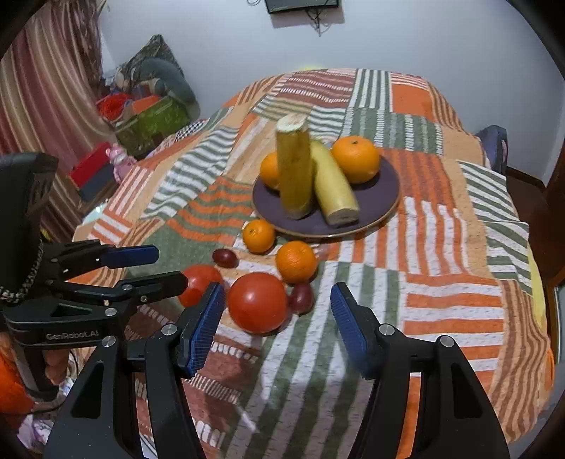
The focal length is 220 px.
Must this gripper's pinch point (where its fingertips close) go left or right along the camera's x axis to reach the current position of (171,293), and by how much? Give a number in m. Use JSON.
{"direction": "left", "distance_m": 0.076}

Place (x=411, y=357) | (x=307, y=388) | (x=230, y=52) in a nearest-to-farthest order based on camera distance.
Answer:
(x=411, y=357) < (x=307, y=388) < (x=230, y=52)

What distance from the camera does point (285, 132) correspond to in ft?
0.604

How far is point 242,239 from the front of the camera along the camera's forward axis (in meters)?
0.244

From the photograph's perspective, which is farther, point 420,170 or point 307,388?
point 420,170

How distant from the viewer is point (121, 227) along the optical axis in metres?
0.328

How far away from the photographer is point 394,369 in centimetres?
5.3

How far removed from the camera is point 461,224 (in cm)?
18.2

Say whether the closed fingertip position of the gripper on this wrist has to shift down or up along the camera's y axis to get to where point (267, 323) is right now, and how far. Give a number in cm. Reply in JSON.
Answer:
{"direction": "down", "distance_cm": 2.9}

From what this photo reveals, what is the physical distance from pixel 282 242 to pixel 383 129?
1.113 ft

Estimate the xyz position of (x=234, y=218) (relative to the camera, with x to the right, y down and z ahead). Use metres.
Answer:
(-0.051, -0.020, 0.265)

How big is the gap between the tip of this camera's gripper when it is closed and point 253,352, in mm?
60

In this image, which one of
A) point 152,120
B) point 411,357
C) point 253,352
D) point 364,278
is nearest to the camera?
point 411,357

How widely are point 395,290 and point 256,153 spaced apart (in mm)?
307

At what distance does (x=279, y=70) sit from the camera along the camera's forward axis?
1.075 meters

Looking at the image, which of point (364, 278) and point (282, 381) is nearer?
point (282, 381)

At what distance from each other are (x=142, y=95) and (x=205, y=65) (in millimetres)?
487

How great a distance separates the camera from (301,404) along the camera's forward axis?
0.370 ft

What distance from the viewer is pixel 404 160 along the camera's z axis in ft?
0.930

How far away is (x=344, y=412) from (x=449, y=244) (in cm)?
19.7

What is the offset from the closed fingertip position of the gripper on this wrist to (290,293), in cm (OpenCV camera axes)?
(1.2, 1.6, 6.1)

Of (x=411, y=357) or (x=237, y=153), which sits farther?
(x=237, y=153)

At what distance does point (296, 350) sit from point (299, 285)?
5.4cm

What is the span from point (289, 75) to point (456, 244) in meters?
0.592

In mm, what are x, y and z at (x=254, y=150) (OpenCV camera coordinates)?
(-39, -145, 362)

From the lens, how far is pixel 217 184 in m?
0.336

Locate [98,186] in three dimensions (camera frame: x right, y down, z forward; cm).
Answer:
(-84.9, -22.5, 76.9)
